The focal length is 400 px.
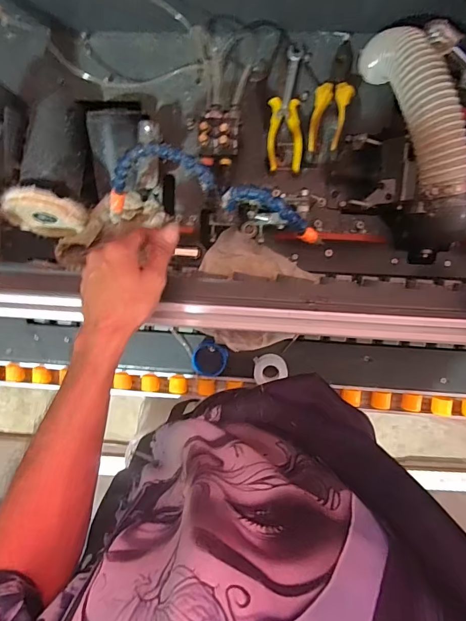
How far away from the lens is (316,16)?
52.9 cm

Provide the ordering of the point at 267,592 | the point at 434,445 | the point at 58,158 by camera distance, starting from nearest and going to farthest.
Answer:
1. the point at 267,592
2. the point at 58,158
3. the point at 434,445

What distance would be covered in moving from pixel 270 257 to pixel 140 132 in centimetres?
24.5

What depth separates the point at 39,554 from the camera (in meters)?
0.313

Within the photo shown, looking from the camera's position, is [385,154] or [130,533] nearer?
[130,533]

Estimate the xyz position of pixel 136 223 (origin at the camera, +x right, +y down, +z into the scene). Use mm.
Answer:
(-142, -128, 582)

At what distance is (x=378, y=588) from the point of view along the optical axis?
0.199 metres

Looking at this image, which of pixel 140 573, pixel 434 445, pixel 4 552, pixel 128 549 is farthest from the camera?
pixel 434 445

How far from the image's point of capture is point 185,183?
0.587 m

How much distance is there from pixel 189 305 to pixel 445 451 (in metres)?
1.278

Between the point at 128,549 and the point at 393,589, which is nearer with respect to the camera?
the point at 393,589

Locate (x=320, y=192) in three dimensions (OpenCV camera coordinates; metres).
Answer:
(0.125, -0.169, 0.572)

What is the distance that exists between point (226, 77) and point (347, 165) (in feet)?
0.698

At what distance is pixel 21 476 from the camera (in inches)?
13.30

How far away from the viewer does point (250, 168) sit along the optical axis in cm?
58.0

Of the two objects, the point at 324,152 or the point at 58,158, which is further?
the point at 324,152

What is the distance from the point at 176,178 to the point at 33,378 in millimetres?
386

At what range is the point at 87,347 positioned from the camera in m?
0.379

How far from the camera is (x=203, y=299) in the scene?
0.469 m

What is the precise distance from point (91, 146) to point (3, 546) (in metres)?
0.485

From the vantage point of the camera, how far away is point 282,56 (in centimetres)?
55.0

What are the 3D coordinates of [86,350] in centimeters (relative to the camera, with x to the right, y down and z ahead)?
(-14.1, 3.8, 37.8)

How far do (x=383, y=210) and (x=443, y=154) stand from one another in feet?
0.432
